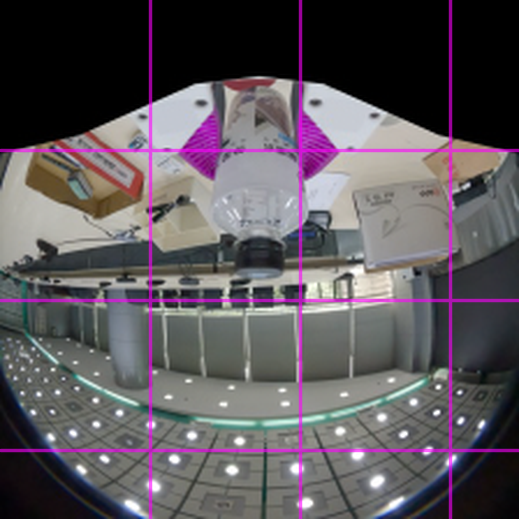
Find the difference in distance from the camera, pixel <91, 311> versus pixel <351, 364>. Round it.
176 cm
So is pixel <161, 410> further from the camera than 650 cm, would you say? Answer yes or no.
No
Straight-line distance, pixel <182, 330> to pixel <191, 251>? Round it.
440 cm
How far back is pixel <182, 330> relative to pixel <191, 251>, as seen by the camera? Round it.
345 cm
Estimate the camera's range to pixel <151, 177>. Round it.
42 cm
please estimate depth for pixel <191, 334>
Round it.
550 cm
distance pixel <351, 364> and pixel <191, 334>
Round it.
458 cm
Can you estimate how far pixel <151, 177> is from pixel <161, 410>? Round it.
419 cm
